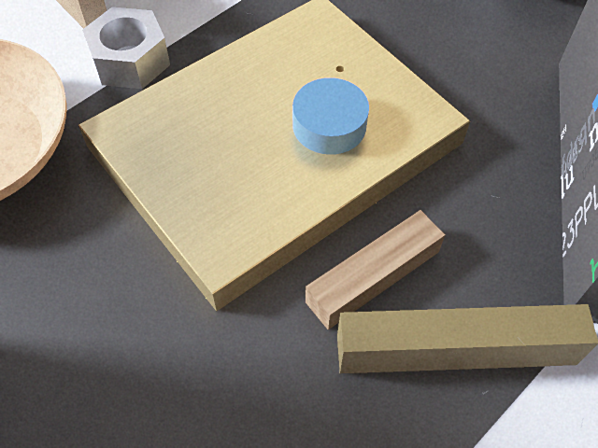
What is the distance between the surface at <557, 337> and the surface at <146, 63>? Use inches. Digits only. 9.5
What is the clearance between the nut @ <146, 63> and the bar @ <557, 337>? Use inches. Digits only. 6.8
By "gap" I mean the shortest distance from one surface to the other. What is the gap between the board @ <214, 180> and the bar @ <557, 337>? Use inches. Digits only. 1.6
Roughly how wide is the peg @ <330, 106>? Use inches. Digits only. 1.4
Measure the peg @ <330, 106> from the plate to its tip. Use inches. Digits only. 0.5
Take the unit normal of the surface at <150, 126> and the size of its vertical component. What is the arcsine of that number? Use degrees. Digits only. 90
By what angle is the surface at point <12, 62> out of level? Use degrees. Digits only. 57
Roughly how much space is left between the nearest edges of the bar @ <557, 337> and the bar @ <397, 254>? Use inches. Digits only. 0.2
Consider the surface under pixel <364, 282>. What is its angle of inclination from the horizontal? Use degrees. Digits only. 1
